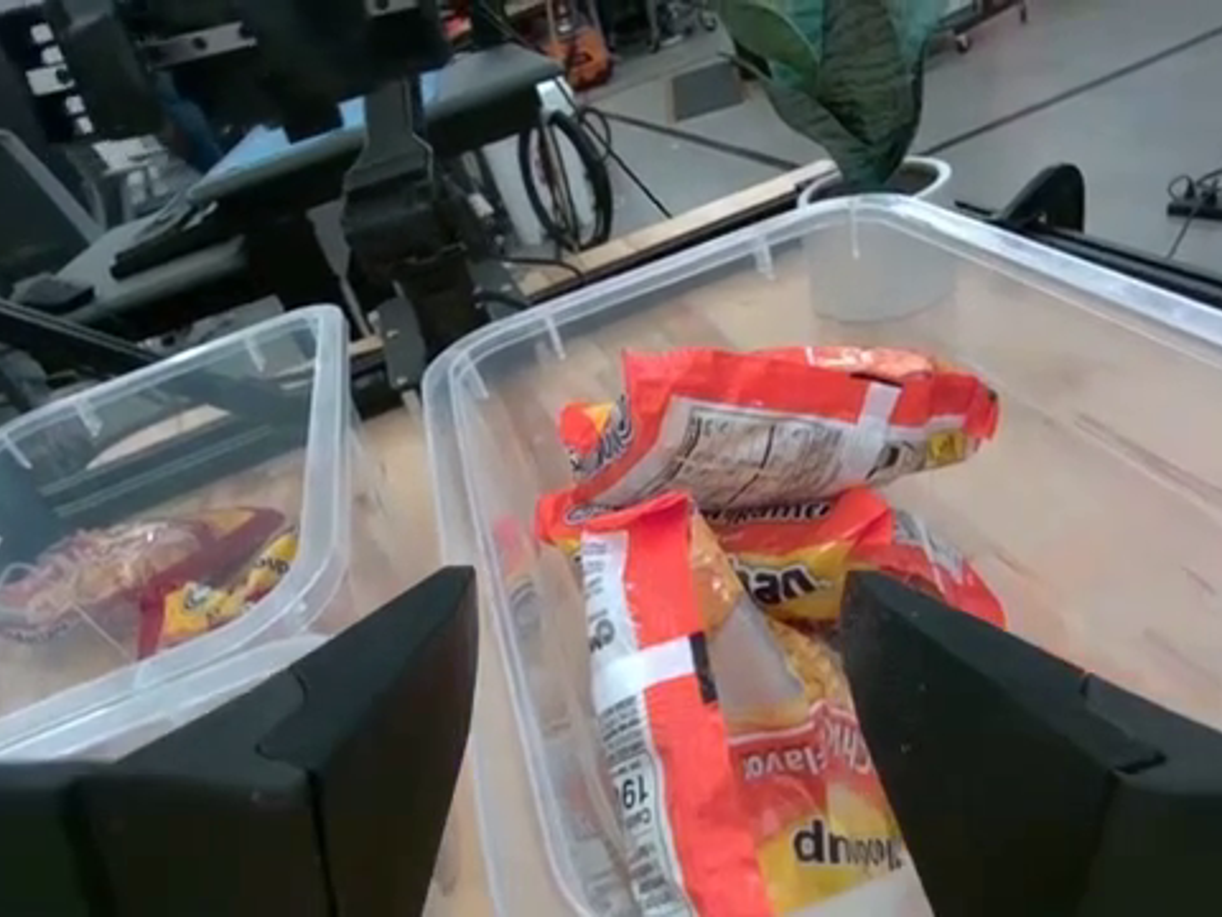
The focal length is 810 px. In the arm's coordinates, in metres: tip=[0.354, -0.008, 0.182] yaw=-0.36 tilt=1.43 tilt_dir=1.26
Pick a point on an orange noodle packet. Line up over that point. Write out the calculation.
Orange noodle packet: at (787, 424)
Spot straight below the gripper: (774, 891)
Error right in the picture ≈ 0.031 m
Error up in the picture ≈ 0.109 m
Picture right, in the arm's axes = (cos(yaw), sin(yaw)) = (cos(-0.36), sin(-0.36)) = (0.936, -0.352)
Picture up, in the arm's axes = (-sin(yaw), cos(yaw)) = (0.352, 0.936)
Move = error right × picture right + error up × picture up = 0.031 × (0.936, -0.352) + 0.109 × (0.352, 0.936) = (0.067, 0.091) m
Goal = tip + move = (0.354, -0.008) + (0.067, 0.091) = (0.421, 0.083) m
Length of the move = √(0.067² + 0.091²) = 0.113 m
Lined up before moving (within 0.02 m)? 0.113 ≥ 0.02, so no
